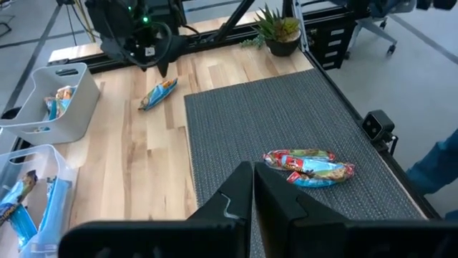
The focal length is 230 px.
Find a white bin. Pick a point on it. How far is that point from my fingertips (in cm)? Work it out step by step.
Where the fingertips would meet: pixel (252, 171), depth ≈ 11.0 cm
White bin: pixel (67, 126), depth ≈ 49.2 cm
Forward = object depth − fingertip depth = 49.2 − 11.0 = 38.2 cm
Right of the fingertips ≈ -36.0 cm
Down from the fingertips ≈ -2.9 cm
Total distance = √(forward² + right² + down²) = √(38.2² + (-36.0)² + (-2.9)²) = 52.6 cm
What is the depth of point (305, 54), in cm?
65.7
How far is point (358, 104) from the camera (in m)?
1.60
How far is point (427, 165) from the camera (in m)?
1.05
